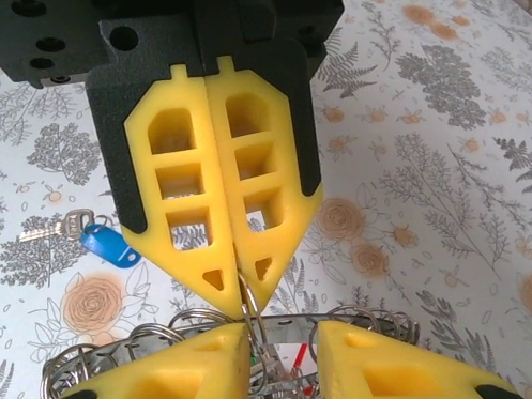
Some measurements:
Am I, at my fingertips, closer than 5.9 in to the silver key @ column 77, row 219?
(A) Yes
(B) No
(B) No

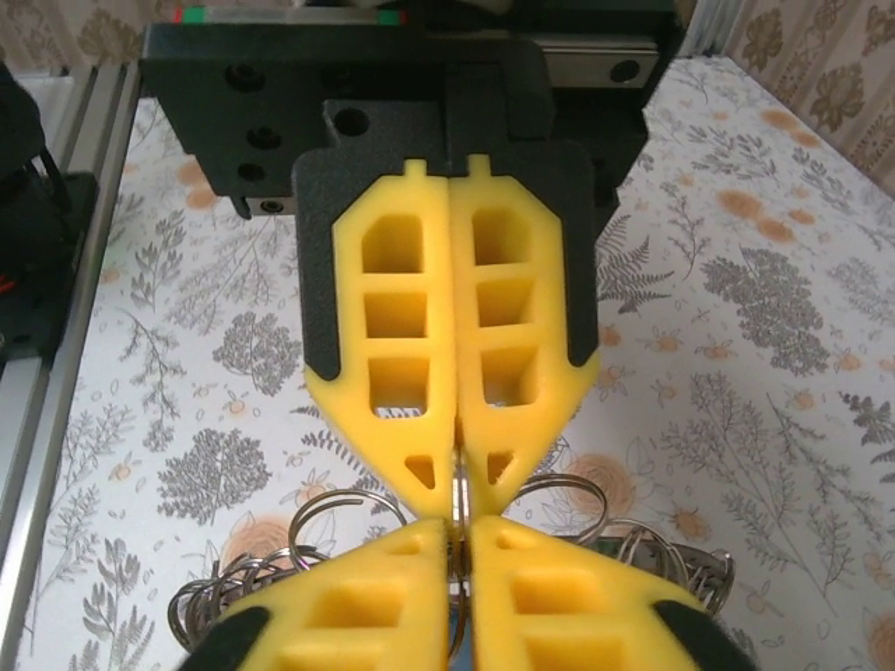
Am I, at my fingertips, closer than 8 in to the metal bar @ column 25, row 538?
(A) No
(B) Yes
(A) No

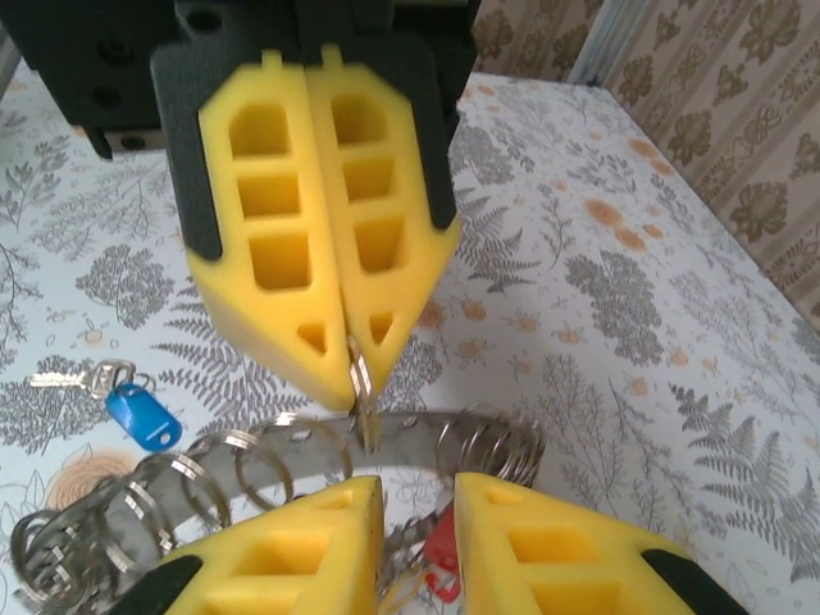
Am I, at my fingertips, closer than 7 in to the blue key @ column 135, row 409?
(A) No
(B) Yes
(A) No

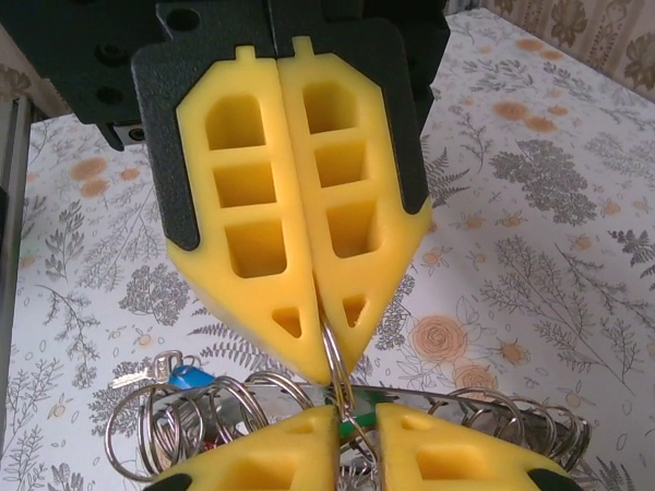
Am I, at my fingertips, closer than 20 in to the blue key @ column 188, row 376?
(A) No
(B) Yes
(B) Yes

